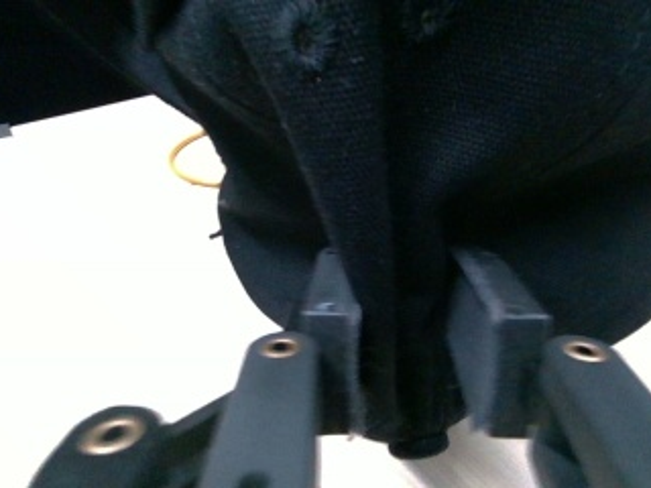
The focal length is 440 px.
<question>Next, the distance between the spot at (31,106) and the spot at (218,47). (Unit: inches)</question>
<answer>Approx. 48in.</answer>
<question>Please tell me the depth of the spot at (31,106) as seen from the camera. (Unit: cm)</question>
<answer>Approx. 107cm.</answer>
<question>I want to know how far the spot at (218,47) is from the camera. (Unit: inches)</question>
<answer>Approx. 3in.</answer>
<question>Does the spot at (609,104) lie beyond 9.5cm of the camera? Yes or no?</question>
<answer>No.</answer>
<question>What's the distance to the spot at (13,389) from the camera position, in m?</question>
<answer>Approx. 0.23m.</answer>
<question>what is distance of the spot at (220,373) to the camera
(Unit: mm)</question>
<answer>Approx. 225mm.</answer>
